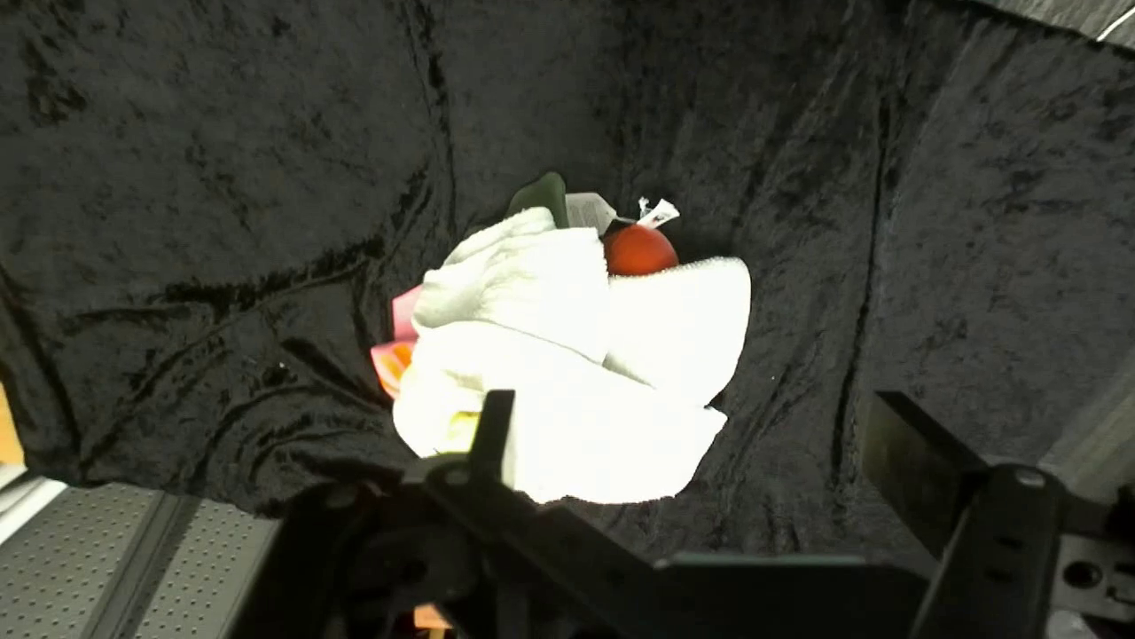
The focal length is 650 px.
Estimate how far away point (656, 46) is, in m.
0.448
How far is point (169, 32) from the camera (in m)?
0.447
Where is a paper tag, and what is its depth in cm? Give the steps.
Location: (592, 214)
Edges: (567, 205), (614, 219)
Span in the image = sqrt((614 - 567)^2 + (219 - 205)^2) = 49 px
Physical span: about 3.9 cm
Distance = focal length * physical span / span in the image = 650 * 3.9 / 49 = 51.7 cm
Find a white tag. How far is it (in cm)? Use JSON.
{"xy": [656, 216], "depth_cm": 48.4}
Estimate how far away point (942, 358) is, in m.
0.574
